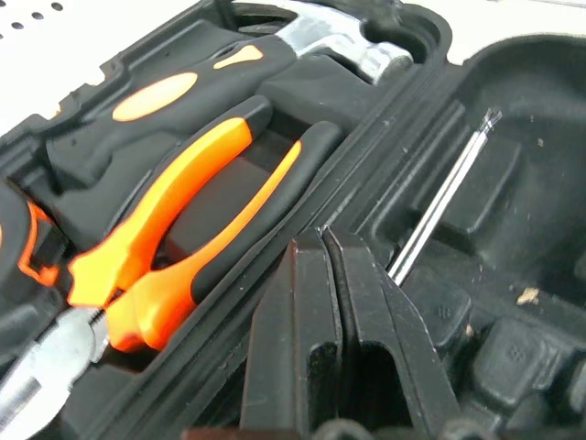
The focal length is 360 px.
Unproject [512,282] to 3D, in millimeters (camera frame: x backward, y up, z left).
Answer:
(-106, -18, -65)

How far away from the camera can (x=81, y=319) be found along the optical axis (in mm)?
105

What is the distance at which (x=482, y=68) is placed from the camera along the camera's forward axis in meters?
0.14

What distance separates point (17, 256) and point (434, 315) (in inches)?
5.00

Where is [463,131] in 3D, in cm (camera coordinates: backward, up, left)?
(-12.8, 3.3, -6.1)

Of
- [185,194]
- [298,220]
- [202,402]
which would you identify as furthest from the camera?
[185,194]

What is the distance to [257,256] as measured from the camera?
10.4cm

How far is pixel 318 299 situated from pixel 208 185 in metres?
0.08

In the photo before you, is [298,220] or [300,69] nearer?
[298,220]

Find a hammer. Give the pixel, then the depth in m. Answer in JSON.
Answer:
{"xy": [343, 41], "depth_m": 0.162}

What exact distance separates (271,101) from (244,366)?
0.10m

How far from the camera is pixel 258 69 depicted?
0.505ft

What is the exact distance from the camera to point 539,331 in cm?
8.7

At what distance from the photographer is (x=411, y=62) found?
14.9cm

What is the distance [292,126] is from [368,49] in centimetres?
5.3

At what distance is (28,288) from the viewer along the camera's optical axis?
11.7cm

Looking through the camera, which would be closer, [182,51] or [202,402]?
[202,402]

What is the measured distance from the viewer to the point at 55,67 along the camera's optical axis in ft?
0.76
